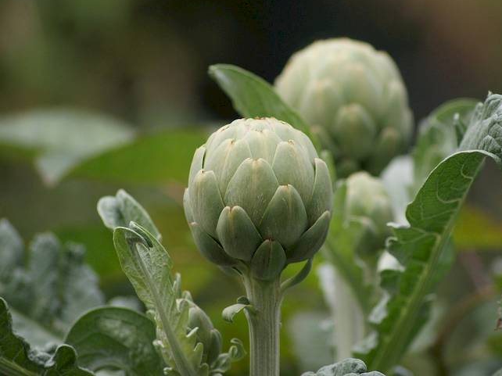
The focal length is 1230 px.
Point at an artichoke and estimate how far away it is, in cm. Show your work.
Location: (259, 196)
Opposite edges: (252, 119), (265, 279)
Size in pixels = sqrt((265 - 252)^2 + (279 - 119)^2) = 161 px
Physical size: about 9.1 cm
Distance from the camera = focal length * physical size / size in pixels = 1230 * 9.1 / 161 = 69.5 cm
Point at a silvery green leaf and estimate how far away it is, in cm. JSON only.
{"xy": [439, 227], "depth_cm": 76.9}
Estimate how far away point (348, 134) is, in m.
0.95
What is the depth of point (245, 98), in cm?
83.4
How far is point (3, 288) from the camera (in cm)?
83.9
